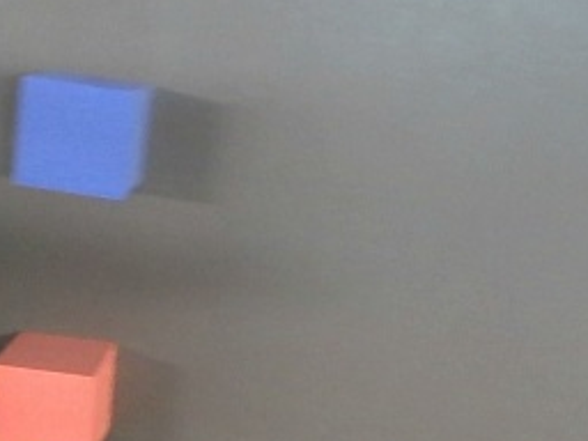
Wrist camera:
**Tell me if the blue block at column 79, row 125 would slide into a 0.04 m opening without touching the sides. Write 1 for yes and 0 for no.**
0

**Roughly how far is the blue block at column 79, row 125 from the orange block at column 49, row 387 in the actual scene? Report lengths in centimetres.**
roughly 15.6 cm

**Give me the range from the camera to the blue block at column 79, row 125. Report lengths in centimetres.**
Around 47.8 cm.

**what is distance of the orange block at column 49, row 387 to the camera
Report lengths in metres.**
About 0.522 m from the camera.

